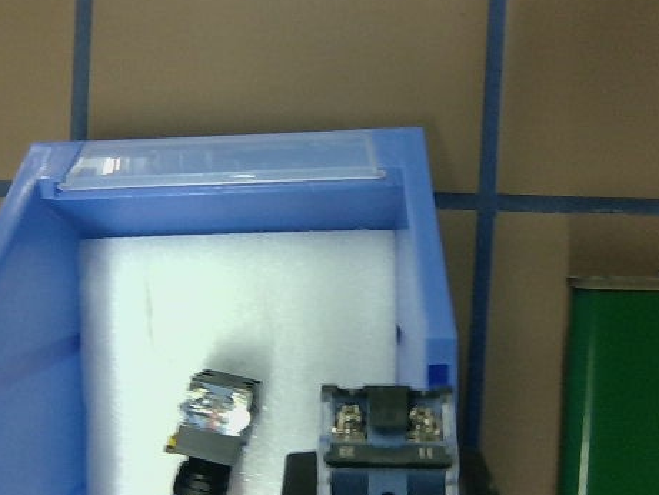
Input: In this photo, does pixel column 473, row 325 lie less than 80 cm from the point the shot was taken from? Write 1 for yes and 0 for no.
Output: 1
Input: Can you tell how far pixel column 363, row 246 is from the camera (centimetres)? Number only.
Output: 35.8
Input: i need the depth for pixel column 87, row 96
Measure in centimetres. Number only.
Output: 39.0
